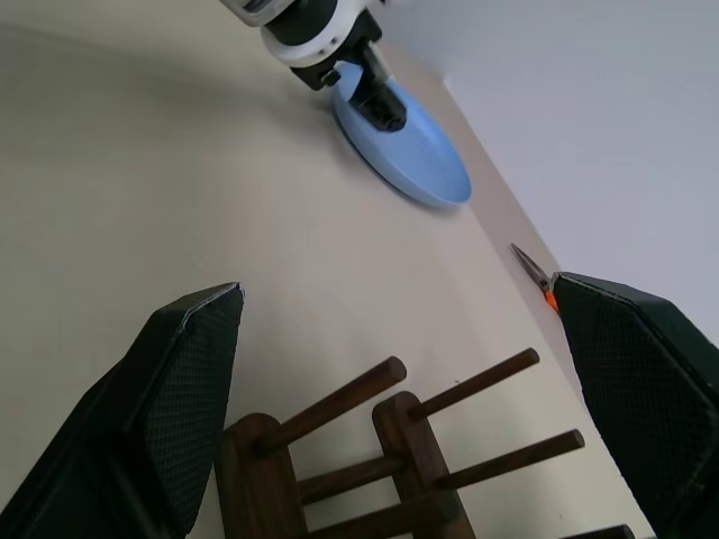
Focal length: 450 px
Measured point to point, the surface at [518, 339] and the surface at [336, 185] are 8.6 inches apart.
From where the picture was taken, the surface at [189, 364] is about 2.8 inches away.
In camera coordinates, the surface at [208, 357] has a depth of 3.1 inches.
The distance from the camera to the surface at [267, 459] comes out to 6.8 inches.
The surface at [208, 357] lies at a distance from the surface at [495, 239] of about 19.0 inches.
